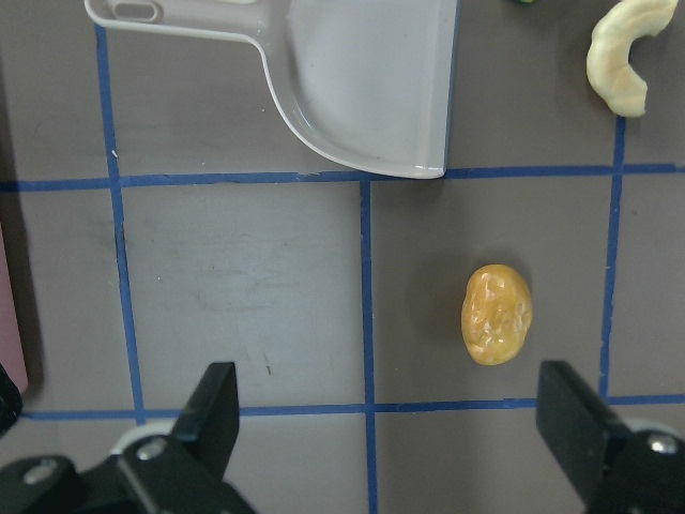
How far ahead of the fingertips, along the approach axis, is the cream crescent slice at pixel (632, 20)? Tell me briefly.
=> Around 31.1 cm forward.
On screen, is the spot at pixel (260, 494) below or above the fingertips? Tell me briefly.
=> In the 2D image, the spot at pixel (260, 494) is below the fingertips.
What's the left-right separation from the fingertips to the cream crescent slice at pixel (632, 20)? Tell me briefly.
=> For the cream crescent slice at pixel (632, 20): 21.9 cm right.
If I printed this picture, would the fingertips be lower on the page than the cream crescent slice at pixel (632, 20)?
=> Yes.
